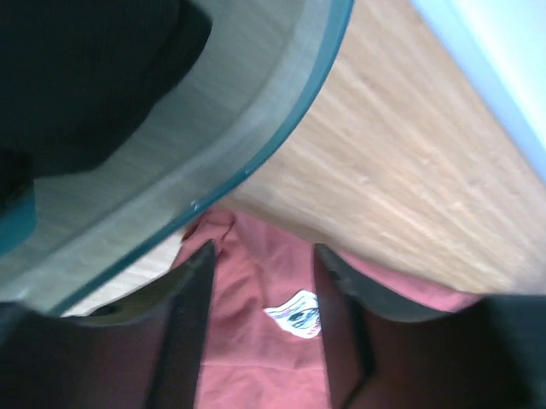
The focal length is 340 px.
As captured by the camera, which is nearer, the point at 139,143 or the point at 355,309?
the point at 355,309

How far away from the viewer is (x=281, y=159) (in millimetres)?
189

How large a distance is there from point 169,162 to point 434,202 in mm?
208

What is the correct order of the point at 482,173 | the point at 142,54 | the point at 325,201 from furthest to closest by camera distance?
1. the point at 482,173
2. the point at 325,201
3. the point at 142,54

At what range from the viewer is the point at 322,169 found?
0.204m

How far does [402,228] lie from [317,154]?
0.343 ft

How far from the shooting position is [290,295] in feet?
0.721

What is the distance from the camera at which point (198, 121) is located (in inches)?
6.31

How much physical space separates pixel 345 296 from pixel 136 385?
0.051 metres

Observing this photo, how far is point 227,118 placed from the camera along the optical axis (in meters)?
0.167

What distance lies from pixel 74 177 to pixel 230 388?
0.167 metres

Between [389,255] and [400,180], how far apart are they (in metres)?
0.060

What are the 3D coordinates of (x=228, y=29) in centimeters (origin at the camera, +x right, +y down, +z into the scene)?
(-2.1, -8.2, 15.4)

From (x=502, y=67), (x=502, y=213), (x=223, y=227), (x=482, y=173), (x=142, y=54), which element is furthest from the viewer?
(x=502, y=213)

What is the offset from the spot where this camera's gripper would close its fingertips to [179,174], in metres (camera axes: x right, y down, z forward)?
(-0.043, -0.034, 0.015)

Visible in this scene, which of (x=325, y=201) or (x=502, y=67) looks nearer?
(x=325, y=201)

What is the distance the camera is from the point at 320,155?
0.200 m

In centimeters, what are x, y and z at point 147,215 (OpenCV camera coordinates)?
(-6.2, 0.4, 16.2)

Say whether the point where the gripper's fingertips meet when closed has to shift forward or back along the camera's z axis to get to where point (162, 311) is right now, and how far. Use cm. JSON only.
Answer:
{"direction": "back", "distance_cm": 7.6}

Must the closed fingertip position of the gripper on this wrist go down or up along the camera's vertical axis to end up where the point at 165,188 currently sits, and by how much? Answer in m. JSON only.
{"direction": "up", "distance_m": 0.027}

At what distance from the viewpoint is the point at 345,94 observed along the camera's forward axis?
0.640 ft

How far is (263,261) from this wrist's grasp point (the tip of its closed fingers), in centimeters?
5.0

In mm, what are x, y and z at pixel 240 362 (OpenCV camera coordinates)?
(-22, 103, 219)

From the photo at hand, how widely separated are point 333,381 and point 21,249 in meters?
0.137

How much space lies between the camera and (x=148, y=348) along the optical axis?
6.3 centimetres

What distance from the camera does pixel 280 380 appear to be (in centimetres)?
24.3

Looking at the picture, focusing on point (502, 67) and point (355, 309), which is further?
point (502, 67)
